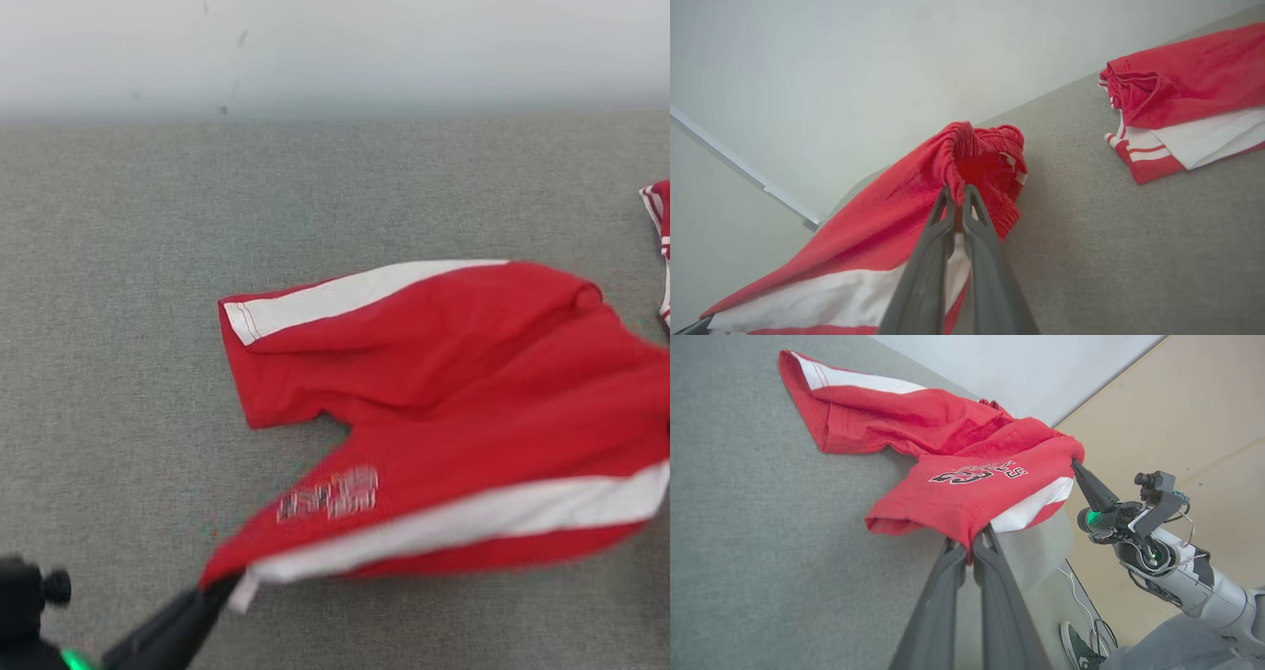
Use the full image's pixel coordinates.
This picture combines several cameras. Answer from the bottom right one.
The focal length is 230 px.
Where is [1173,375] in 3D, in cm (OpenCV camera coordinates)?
(79.3, -52.6, 80.4)

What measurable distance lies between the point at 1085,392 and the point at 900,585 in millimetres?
1286

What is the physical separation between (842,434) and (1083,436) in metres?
1.14

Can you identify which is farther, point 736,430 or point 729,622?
point 736,430

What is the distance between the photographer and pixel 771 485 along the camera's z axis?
16.4 cm

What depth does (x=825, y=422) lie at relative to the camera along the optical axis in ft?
0.70

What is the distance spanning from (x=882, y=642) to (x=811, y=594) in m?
0.07

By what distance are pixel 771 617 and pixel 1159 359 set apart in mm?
1307

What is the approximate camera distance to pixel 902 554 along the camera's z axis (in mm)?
226

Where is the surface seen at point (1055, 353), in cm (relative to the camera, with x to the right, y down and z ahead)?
(32.5, -58.2, 80.2)

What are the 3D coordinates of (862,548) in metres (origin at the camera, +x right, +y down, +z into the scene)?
(-0.093, 0.033, 0.198)

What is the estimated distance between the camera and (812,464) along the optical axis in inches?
7.63

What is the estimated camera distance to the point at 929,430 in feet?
0.88

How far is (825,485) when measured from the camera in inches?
7.67

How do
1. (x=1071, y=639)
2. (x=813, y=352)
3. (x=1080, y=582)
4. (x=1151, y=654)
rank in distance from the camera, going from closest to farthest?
(x=813, y=352) < (x=1151, y=654) < (x=1071, y=639) < (x=1080, y=582)

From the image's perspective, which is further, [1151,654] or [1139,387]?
[1139,387]

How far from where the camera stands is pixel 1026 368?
804mm

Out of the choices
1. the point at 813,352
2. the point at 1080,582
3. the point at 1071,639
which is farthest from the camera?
the point at 1080,582

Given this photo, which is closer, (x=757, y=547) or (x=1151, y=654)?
(x=757, y=547)

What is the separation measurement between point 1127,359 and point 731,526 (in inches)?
54.15

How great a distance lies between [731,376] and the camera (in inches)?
6.80

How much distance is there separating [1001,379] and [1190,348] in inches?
27.83

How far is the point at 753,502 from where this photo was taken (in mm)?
151
